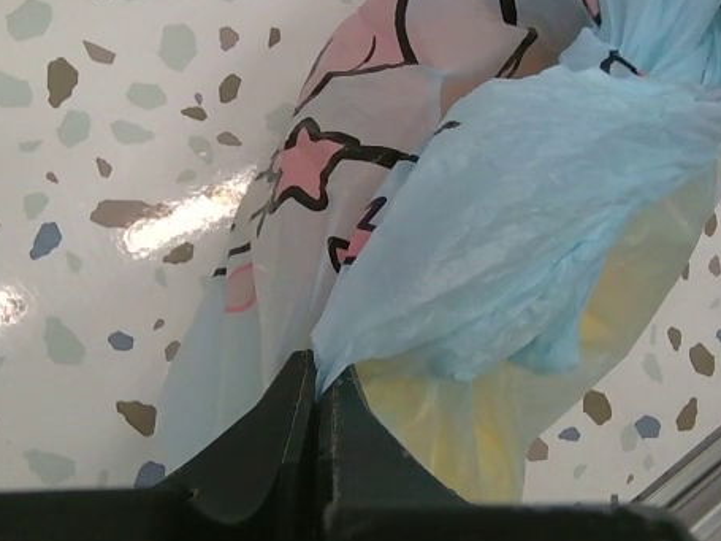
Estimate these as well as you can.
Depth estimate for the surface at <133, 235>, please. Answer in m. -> I'd say 0.250 metres.
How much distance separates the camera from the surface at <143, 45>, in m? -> Roughly 0.258 metres from the viewpoint.
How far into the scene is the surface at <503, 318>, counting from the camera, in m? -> Close to 0.140 metres.
